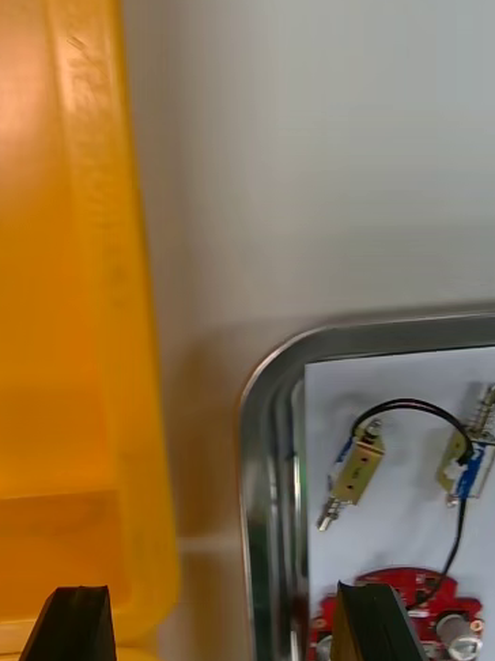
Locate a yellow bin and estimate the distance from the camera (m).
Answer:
[93,200], 0.135 m

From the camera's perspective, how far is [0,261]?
0.20 meters

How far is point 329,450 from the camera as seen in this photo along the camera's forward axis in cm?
23.9

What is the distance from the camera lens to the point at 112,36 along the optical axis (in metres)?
0.12

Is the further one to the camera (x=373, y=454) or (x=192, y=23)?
(x=373, y=454)

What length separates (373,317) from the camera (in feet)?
0.74

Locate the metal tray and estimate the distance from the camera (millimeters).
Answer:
(272, 581), 230 millimeters

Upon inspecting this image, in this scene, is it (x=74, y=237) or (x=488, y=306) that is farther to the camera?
(x=488, y=306)

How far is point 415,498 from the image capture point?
0.25m

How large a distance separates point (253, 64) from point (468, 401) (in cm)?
16.6

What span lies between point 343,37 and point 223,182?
65 mm

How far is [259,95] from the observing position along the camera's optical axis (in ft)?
0.64

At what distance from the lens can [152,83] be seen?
19.1 cm

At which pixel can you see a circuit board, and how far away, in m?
[444, 629], 0.266 m

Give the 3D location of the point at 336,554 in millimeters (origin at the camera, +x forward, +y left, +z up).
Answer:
(257, -43, -109)

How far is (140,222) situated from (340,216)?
0.10m

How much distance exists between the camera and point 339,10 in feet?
0.62

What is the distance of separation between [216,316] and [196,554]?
119 mm

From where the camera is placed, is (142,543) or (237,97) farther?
(237,97)

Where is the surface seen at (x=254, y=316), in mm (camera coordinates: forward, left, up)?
(220, -3, 6)
